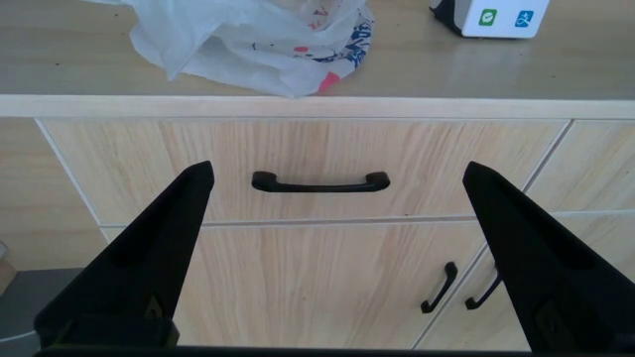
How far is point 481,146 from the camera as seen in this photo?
0.931ft

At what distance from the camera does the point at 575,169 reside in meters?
0.31

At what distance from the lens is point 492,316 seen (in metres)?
0.51

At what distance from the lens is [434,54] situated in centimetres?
30.9

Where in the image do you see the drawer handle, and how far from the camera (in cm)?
(319, 188), 28.8 cm

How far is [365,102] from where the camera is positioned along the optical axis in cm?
25.0

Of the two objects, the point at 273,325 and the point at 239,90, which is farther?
the point at 273,325

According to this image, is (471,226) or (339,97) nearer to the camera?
(339,97)

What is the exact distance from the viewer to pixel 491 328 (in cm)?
53.9

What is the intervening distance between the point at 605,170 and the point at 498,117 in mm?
154

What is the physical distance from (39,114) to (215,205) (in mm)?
150

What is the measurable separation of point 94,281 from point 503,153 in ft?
1.04

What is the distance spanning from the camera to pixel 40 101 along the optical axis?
236 millimetres

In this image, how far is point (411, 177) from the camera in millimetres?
302

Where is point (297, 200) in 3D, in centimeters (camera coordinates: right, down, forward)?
(-1.7, 1.6, 31.3)

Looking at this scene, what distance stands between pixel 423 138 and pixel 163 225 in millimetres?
233

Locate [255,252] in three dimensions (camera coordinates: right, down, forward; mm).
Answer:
(-67, 77, 363)

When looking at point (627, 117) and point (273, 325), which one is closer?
point (627, 117)
